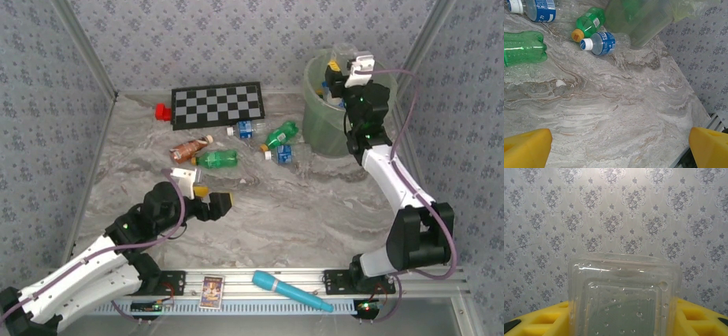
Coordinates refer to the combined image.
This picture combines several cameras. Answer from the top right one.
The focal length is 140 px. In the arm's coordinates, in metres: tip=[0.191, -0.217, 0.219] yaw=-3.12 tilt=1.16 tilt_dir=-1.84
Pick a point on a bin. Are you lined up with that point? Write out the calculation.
Bin: at (640, 18)
Spot straight below the gripper: (555, 163)
Offset right in the picture ≈ 0.121 m
Offset up in the picture ≈ 0.378 m
Picture right, in the arm's axes = (cos(yaw), sin(yaw)) = (cos(-3.12), sin(-3.12)) = (-1.000, -0.022)
Picture up, in the arm's axes = (-sin(yaw), cos(yaw)) = (0.022, -1.000)
Move = offset right * picture right + offset up * picture up = 0.121 * (-1.000, -0.022) + 0.378 * (0.022, -1.000) = (-0.113, -0.381) m
Goal = tip + move = (0.191, -0.217) + (-0.113, -0.381) = (0.078, -0.598) m
Distance to move = sqrt((-0.113)^2 + (-0.381)^2) = 0.397 m
Lined up (within 0.02 m)? 0.397 >= 0.02, so no
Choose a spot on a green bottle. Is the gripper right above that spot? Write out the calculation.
Green bottle: at (523, 47)
Spot straight below the gripper: (555, 163)
Offset right in the picture ≈ -0.110 m
Offset up in the picture ≈ 0.166 m
Picture right, in the arm's axes = (cos(yaw), sin(yaw)) = (cos(-3.12), sin(-3.12)) = (-1.000, -0.022)
Picture up, in the arm's axes = (-sin(yaw), cos(yaw)) = (0.022, -1.000)
Move = offset right * picture right + offset up * picture up = -0.110 * (-1.000, -0.022) + 0.166 * (0.022, -1.000) = (0.114, -0.164) m
Goal = tip + move = (0.191, -0.217) + (0.114, -0.164) = (0.305, -0.381) m
Distance to move = sqrt(0.114^2 + (-0.164)^2) = 0.200 m
Lined up (within 0.02 m)? 0.200 >= 0.02, so no
